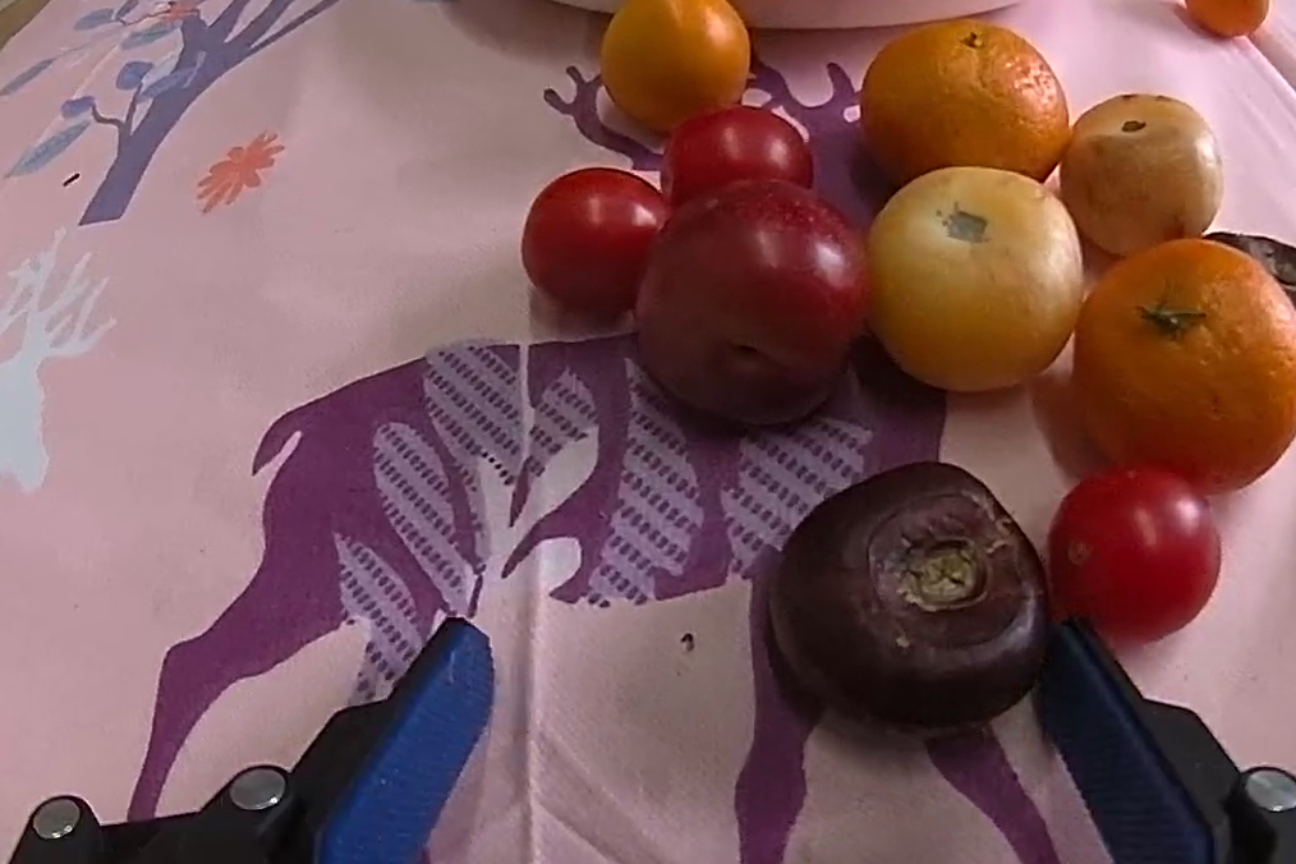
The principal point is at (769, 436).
- how far is the dark chestnut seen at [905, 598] from the camera along each axis (x forward, y right, z up)? give three numbers in centimeters.
= (10.6, 2.0, -2.4)
